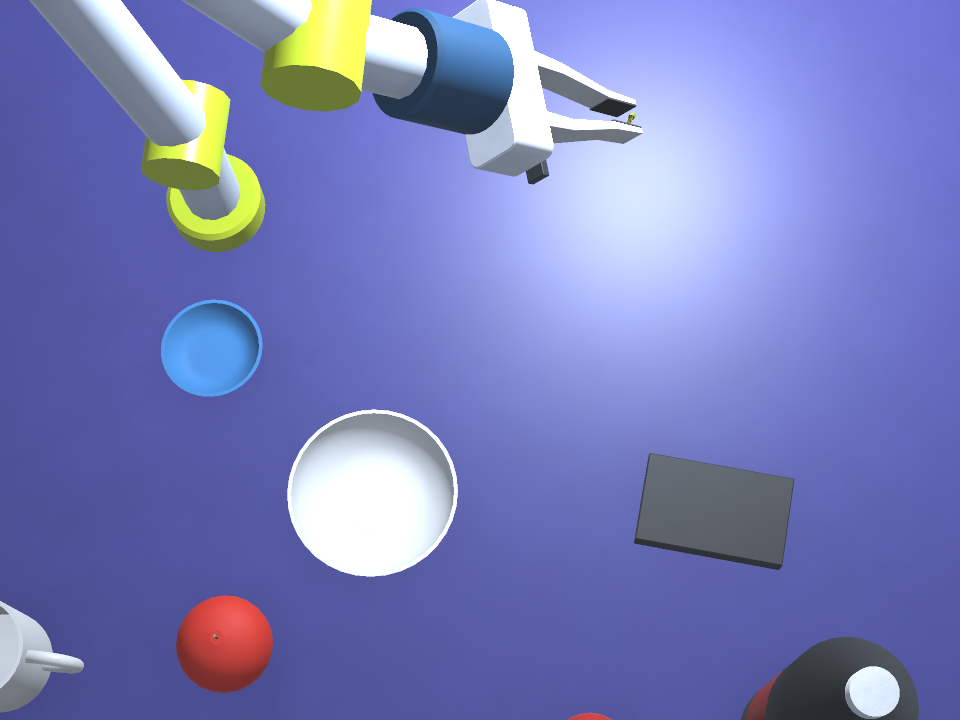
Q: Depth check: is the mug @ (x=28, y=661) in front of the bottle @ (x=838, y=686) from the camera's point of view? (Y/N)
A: N
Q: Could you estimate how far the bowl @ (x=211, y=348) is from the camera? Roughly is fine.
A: 141 centimeters
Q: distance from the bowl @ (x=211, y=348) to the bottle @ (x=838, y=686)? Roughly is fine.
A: 62 centimeters
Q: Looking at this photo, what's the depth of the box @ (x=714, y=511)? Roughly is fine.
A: 134 centimeters
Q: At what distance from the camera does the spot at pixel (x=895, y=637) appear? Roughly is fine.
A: 133 centimeters
